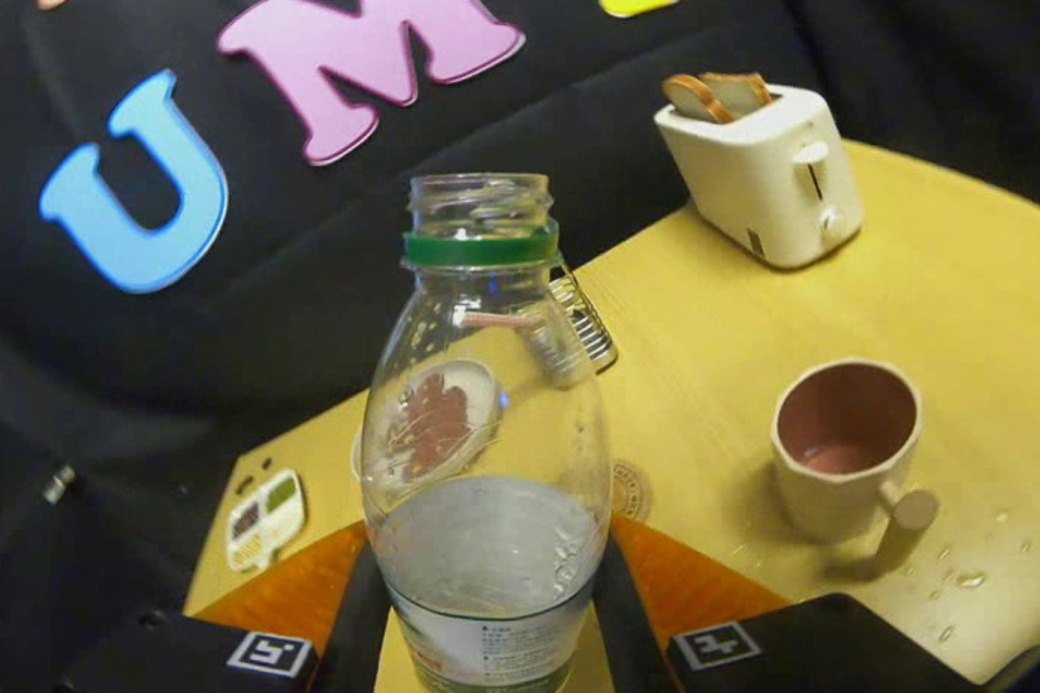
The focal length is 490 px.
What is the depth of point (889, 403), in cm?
18.3
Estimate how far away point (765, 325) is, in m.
0.40
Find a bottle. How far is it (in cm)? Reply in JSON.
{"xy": [485, 472], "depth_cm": 9.1}
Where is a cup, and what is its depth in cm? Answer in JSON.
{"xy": [844, 431], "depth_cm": 22.2}
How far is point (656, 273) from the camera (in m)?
0.58
